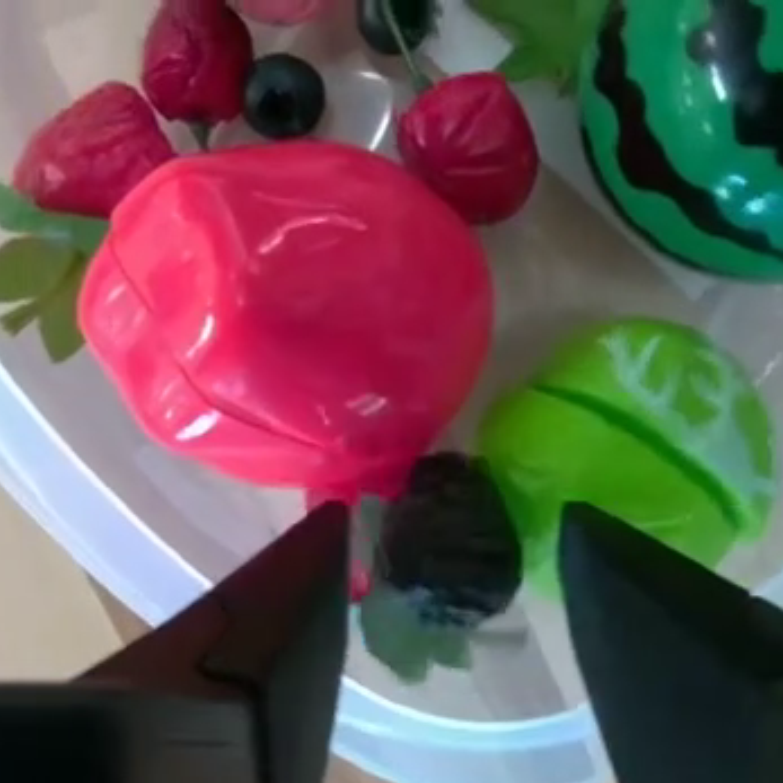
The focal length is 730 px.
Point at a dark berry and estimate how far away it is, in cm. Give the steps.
Position in the image: (285, 100)
Endpoints: (244, 97), (323, 97)
Size in pixels = 323 − 244 = 79 px
Real size ≈ 1.4 cm
Distance = focal length × real size / size in pixels = 730 × 1.4 / 79 = 12.9 cm
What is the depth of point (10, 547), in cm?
16.9
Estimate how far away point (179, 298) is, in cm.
9.6
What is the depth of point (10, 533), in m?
0.17
